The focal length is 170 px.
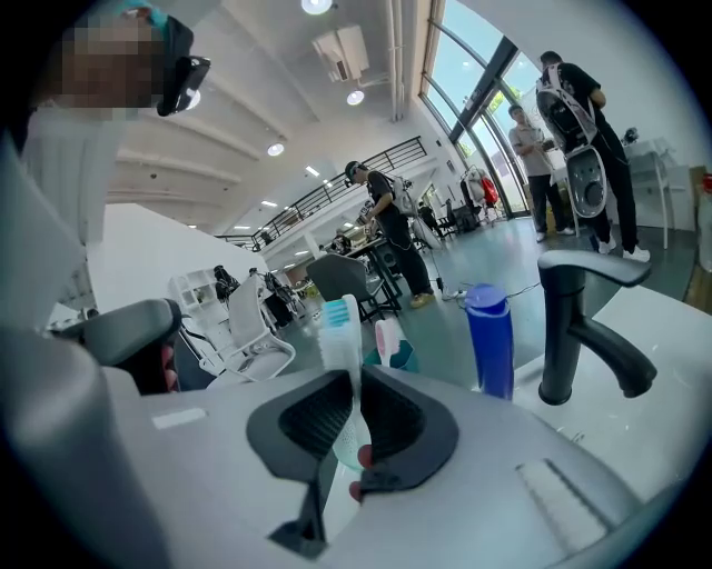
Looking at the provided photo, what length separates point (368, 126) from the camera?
14.393 feet

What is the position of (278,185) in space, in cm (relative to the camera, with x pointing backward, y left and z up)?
(-567.2, 319.3, 379.1)

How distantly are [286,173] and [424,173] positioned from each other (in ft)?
16.352

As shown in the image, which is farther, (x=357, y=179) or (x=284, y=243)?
(x=284, y=243)

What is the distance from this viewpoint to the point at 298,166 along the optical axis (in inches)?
208.85

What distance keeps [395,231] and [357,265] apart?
0.615 metres

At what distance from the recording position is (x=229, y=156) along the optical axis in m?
4.001

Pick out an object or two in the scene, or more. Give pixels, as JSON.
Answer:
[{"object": "white toothbrush", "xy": [337, 332]}]

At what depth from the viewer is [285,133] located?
434.9cm

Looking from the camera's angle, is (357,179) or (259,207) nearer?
(357,179)

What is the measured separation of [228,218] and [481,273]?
28.208 ft

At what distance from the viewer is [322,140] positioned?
477.9 cm

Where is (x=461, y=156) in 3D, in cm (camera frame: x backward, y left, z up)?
(-327.7, -257.6, 319.1)

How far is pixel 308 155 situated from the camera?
507.1 centimetres

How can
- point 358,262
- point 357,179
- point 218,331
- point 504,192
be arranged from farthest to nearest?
point 504,192
point 218,331
point 357,179
point 358,262

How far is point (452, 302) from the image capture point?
1324 mm

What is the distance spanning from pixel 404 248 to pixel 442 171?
4543 mm

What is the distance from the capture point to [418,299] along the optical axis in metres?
1.569
